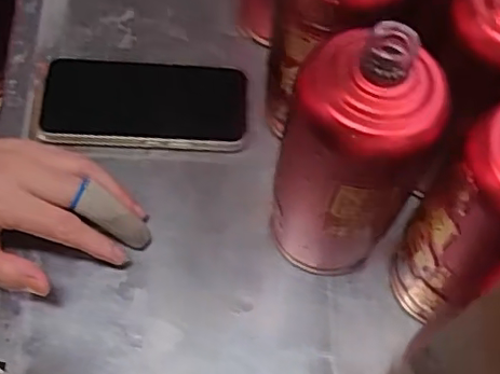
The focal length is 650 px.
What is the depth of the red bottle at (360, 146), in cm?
38.1
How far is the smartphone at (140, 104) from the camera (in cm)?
49.7
